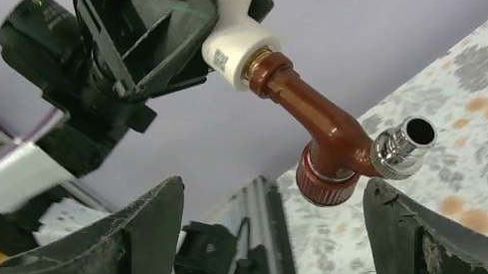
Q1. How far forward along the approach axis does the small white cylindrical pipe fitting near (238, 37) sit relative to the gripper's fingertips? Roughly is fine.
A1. 10 cm.

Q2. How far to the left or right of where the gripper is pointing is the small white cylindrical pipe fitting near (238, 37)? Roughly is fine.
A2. Left by 2 cm.

